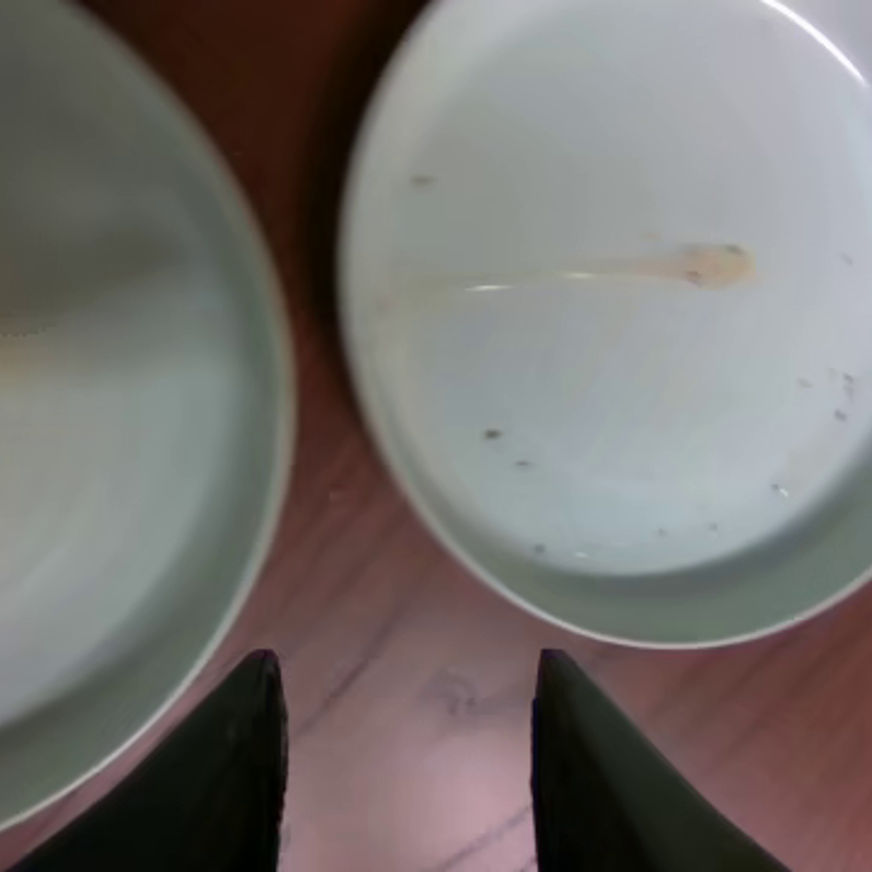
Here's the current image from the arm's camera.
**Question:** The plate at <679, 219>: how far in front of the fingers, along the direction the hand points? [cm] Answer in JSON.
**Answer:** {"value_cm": 14.3}

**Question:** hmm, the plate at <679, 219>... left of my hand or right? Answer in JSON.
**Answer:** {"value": "right"}

